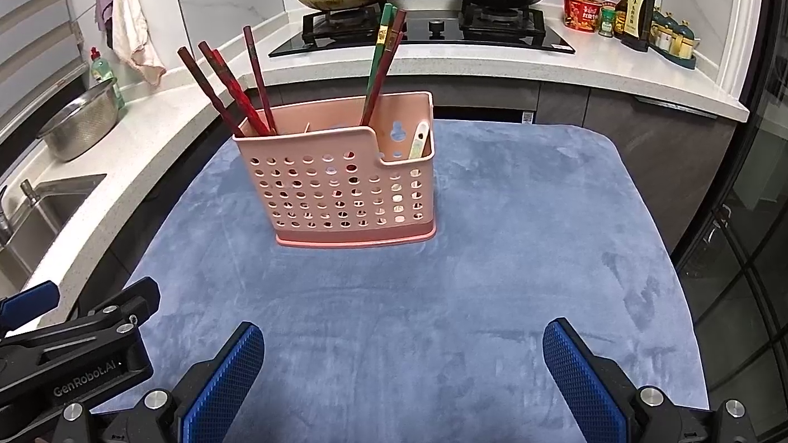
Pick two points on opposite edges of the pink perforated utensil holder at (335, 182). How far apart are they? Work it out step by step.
Actual size ~ 15.9 cm
Edges: (331, 99), (342, 247)
Apparent size = sqrt((342 - 331)**2 + (247 - 99)**2) = 148 px
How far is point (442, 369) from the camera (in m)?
0.280
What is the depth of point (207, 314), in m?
0.328
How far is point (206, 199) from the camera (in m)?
0.466
